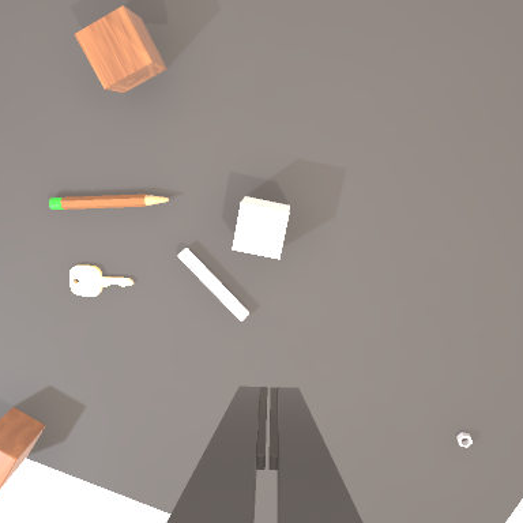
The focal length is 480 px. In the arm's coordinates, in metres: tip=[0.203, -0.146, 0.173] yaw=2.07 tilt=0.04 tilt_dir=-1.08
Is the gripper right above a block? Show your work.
Block: at (3, 448)
Spot straight below the gripper: (284, 234)
Gap right in the picture ≈ -0.199 m
Gap up in the picture ≈ -0.158 m
Picture right, in the arm's axes = (cos(yaw), sin(yaw)) = (cos(2.07), sin(2.07)) = (-0.479, 0.878)
Picture up, in the arm's axes = (-sin(yaw), cos(yaw)) = (-0.878, -0.479)
Move = gap right * picture right + gap up * picture up = -0.199 * (-0.479, 0.878) + (-0.158) * (-0.878, -0.479) = (0.234, -0.099) m
Target = tip + move = (0.203, -0.146) + (0.234, -0.099) = (0.437, -0.245) m
Length of the move = sqrt(0.234^2 + (-0.099)^2) = 0.254 m
Lined up (within 0.02 m)? 0.254 >= 0.02, so no
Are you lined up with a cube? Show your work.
Cube: at (260, 228)
Spot straight below the gripper: (284, 234)
Gap right in the picture ≈ -0.015 m
Gap up in the picture ≈ 0.010 m
Picture right, in the arm's axes = (cos(yaw), sin(yaw)) = (cos(2.07), sin(2.07)) = (-0.479, 0.878)
Picture up, in the arm's axes = (-sin(yaw), cos(yaw)) = (-0.878, -0.479)
Move = gap right * picture right + gap up * picture up = -0.015 * (-0.479, 0.878) + 0.010 * (-0.878, -0.479) = (-0.002, -0.018) m
Target = tip + move = (0.203, -0.146) + (-0.002, -0.018) = (0.201, -0.164) m
Length of the move = sqrt((-0.002)^2 + (-0.018)^2) = 0.018 m
Lined up (within 0.02 m)? 0.018 < 0.02, so yes
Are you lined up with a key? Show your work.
Key: at (93, 281)
Spot straight below the gripper: (284, 234)
Gap right in the picture ≈ -0.139 m
Gap up in the picture ≈ -0.039 m
Picture right, in the arm's axes = (cos(yaw), sin(yaw)) = (cos(2.07), sin(2.07)) = (-0.479, 0.878)
Picture up, in the arm's axes = (-sin(yaw), cos(yaw)) = (-0.878, -0.479)
Move = gap right * picture right + gap up * picture up = -0.139 * (-0.479, 0.878) + (-0.039) * (-0.878, -0.479) = (0.101, -0.103) m
Target = tip + move = (0.203, -0.146) + (0.101, -0.103) = (0.304, -0.249) m
Length of the move = sqrt(0.101^2 + (-0.103)^2) = 0.144 m
Lined up (within 0.02 m)? 0.144 >= 0.02, so no
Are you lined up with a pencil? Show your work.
Pencil: at (105, 202)
Spot straight below the gripper: (284, 234)
Gap right in the picture ≈ -0.124 m
Gap up in the picture ≈ 0.020 m
Picture right, in the arm's axes = (cos(yaw), sin(yaw)) = (cos(2.07), sin(2.07)) = (-0.479, 0.878)
Picture up, in the arm's axes = (-sin(yaw), cos(yaw)) = (-0.878, -0.479)
Move = gap right * picture right + gap up * picture up = -0.124 * (-0.479, 0.878) + 0.020 * (-0.878, -0.479) = (0.042, -0.118) m
Target = tip + move = (0.203, -0.146) + (0.042, -0.118) = (0.245, -0.264) m
Length of the move = sqrt(0.042^2 + (-0.118)^2) = 0.125 m
Lined up (within 0.02 m)? 0.125 >= 0.02, so no
